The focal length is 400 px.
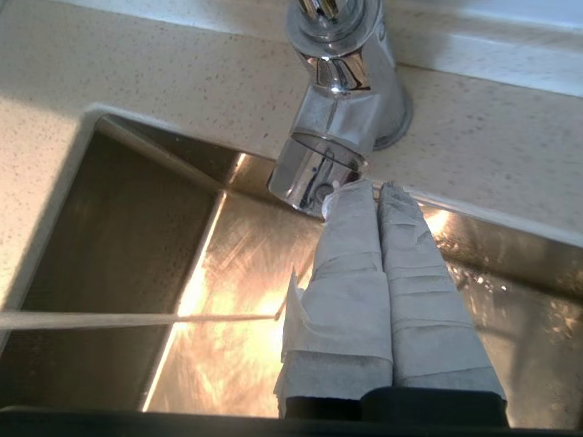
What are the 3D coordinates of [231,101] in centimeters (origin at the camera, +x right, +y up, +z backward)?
(-4.9, 9.5, -33.6)

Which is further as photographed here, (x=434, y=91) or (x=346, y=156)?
(x=434, y=91)

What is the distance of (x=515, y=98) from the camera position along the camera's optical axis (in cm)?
25.5

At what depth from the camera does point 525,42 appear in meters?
0.22

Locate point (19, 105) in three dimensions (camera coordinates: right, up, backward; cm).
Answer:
(-26.4, 11.0, -42.0)

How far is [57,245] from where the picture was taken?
386 mm

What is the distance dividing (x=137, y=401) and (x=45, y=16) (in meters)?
0.45

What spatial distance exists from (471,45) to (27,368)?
1.486ft

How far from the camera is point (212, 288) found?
1.781 ft

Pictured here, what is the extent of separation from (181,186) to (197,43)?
0.19 m

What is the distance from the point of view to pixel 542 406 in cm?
38.5

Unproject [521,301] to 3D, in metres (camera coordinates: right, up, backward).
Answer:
(0.250, -0.090, -0.413)

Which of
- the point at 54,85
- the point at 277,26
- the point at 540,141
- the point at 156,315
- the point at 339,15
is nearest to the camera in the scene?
the point at 339,15

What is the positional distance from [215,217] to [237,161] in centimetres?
19.6

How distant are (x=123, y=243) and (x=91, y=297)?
0.06 m

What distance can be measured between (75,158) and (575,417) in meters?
0.54

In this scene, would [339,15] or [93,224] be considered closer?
[339,15]

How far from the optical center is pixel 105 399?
48.2 cm

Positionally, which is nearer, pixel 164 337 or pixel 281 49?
pixel 281 49

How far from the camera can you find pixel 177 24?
0.37 meters

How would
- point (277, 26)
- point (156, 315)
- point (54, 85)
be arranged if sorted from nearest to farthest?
1. point (277, 26)
2. point (54, 85)
3. point (156, 315)

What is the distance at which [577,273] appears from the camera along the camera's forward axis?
29.4cm

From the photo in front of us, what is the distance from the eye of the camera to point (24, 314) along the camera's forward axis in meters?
0.37
